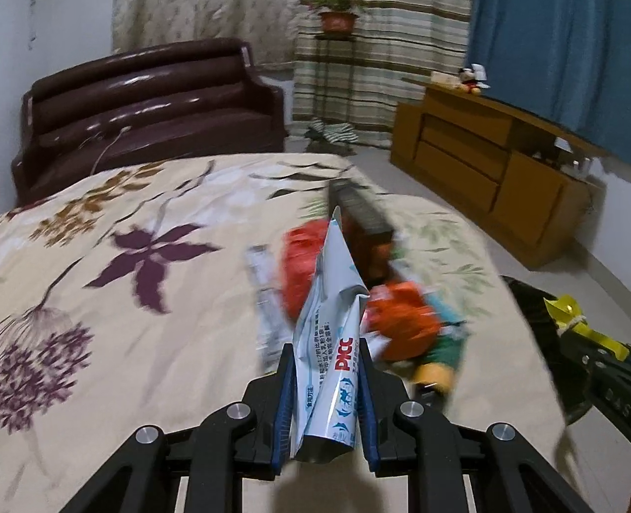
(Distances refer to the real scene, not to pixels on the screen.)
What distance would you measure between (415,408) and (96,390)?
0.183m

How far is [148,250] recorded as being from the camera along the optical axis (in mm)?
252

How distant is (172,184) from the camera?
0.398m

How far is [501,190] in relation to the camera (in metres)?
1.285

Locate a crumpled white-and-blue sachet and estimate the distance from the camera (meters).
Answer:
(332, 336), 0.105 meters

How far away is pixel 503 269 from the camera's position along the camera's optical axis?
1214 mm

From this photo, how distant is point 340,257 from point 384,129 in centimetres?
248.8

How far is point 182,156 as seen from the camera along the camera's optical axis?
1659mm

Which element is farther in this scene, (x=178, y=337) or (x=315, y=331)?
(x=178, y=337)

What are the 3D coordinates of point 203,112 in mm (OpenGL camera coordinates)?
(-832, 1074, -1973)

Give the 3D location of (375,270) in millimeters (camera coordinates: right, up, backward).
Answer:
(43, -10, -217)

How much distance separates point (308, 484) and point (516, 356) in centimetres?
16.3

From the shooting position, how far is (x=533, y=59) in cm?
120.4

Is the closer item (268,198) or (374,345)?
(374,345)

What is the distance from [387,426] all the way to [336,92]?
2456 millimetres

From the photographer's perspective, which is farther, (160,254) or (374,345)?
(160,254)

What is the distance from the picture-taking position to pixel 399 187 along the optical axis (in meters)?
1.805

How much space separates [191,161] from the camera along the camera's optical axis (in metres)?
0.491
